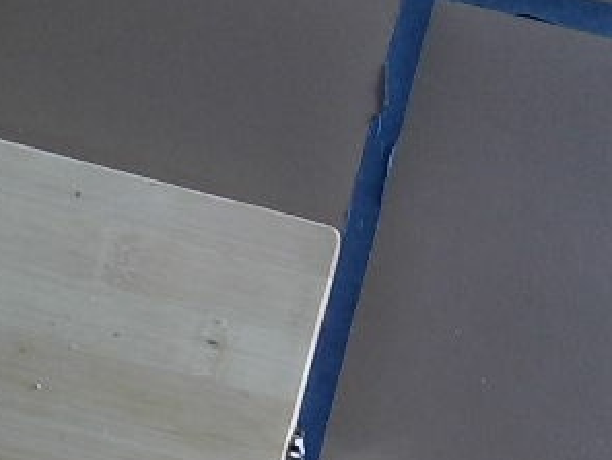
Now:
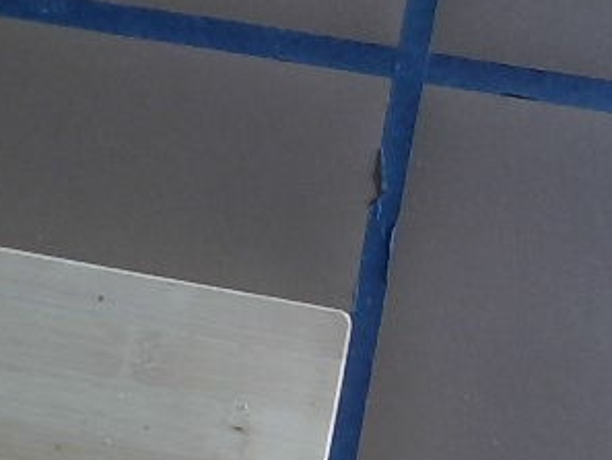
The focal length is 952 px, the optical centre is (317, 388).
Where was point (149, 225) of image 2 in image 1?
[136, 125]
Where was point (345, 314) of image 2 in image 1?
[334, 231]
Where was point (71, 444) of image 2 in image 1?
[35, 347]
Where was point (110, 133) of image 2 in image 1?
[102, 24]
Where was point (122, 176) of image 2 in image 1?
[112, 71]
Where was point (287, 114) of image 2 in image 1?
[290, 18]
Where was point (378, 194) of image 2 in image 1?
[379, 110]
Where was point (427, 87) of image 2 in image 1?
[439, 1]
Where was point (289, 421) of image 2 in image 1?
[267, 340]
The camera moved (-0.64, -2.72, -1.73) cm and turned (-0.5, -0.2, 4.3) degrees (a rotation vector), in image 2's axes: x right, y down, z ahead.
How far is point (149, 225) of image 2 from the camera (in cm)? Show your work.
Same point in image 1: (136, 125)
Lens distortion: small
Without the rotation = (136, 125) rotated by (0.5, 0.2, -4.3) degrees = (119, 130)
Shift in y = 130 − 225 = -95 px
Pixels from centre = 130 − 388 = -258 px
Depth = (focal length × move down − pixels from centre × move ahead) ÷ shift = (952 × (-2.72) − (-258) × (-1.73)) ÷ (-95) = (-2589.44 − 446.34) ÷ (-95) = -3035.78 ÷ (-95) = 32.0 cm
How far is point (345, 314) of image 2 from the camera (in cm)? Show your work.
Same point in image 1: (334, 231)
Lens distortion: small
Without the rotation = (334, 231) rotated by (0.5, 0.2, -4.3) degrees = (325, 221)
Shift in y = 221 − 314 = -93 px
Pixels from centre = 221 − 388 = -167 px
Depth = (focal length × move down − pixels from centre × move ahead) ÷ shift = (952 × (-2.72) − (-167) × (-1.73)) ÷ (-93) = (-2589.44 − 288.91) ÷ (-93) = -2878.35 ÷ (-93) = 30.9 cm
